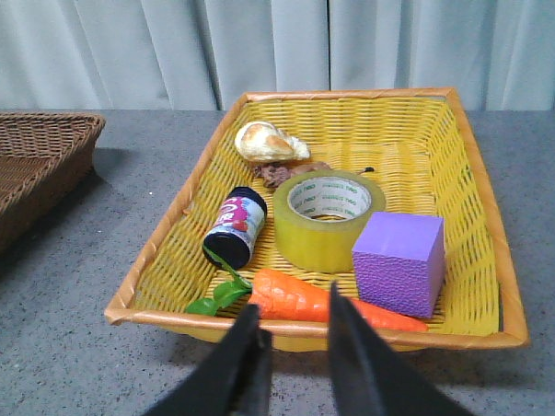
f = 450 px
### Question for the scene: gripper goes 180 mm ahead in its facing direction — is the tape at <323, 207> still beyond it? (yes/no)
yes

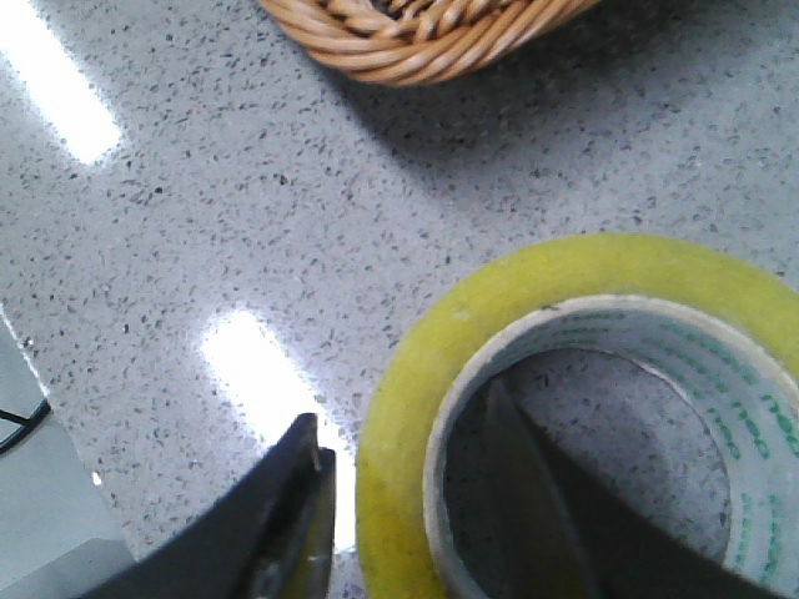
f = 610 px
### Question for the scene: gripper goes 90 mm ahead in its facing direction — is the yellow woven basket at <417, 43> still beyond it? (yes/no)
no

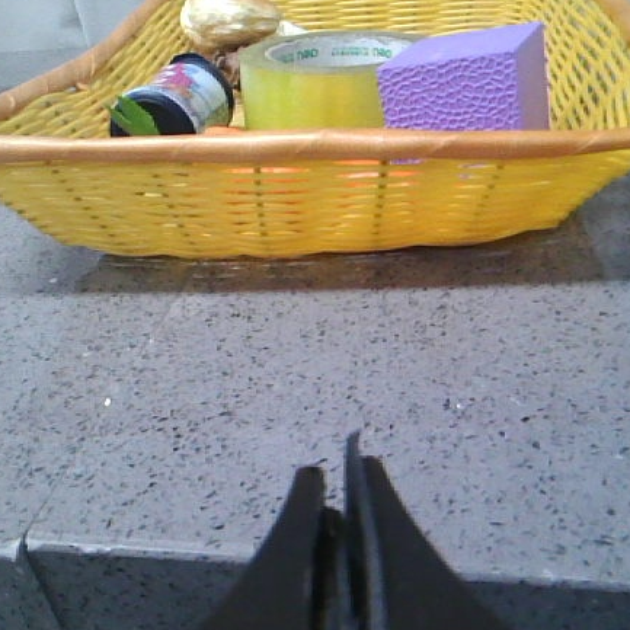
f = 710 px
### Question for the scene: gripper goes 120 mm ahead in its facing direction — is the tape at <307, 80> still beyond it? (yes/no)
yes

